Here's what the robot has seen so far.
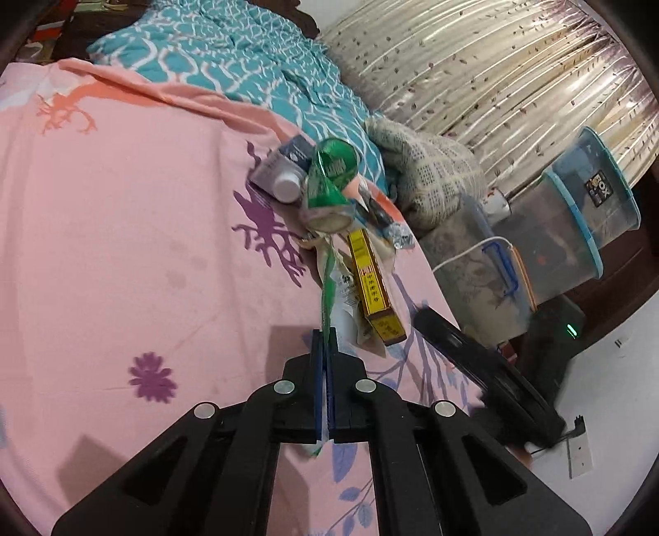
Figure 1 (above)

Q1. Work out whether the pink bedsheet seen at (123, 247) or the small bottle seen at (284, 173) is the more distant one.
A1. The small bottle.

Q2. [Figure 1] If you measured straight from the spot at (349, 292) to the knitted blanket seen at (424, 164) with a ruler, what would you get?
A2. 61.3 centimetres.

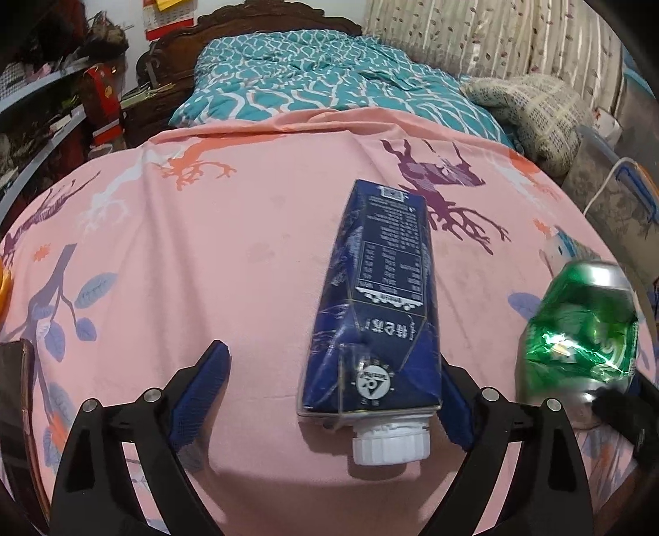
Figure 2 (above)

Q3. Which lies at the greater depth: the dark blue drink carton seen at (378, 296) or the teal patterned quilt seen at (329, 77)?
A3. The teal patterned quilt.

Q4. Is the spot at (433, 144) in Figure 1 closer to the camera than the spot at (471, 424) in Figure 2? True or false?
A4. False.

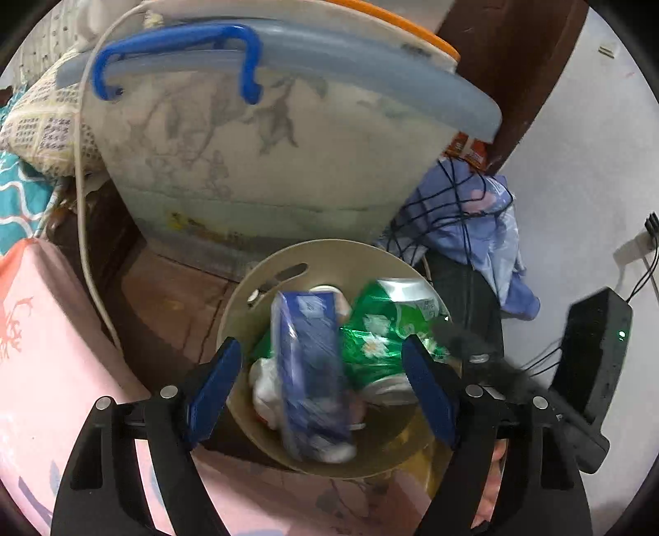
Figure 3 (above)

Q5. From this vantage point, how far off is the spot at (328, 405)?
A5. 15.2 centimetres.

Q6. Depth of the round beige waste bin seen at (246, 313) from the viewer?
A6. 21.7 centimetres.

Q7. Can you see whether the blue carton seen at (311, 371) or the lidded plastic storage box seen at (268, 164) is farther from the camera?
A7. The lidded plastic storage box.

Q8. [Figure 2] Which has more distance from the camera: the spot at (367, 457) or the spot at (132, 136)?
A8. The spot at (132, 136).

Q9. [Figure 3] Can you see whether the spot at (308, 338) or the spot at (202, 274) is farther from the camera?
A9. The spot at (202, 274).

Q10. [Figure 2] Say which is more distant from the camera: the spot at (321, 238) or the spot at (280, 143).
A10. The spot at (280, 143).

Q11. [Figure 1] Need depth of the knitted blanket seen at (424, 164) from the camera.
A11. 65.5 centimetres.

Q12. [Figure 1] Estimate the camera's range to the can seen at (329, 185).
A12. 22.6 centimetres.

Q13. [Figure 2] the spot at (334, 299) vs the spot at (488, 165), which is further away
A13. The spot at (488, 165).

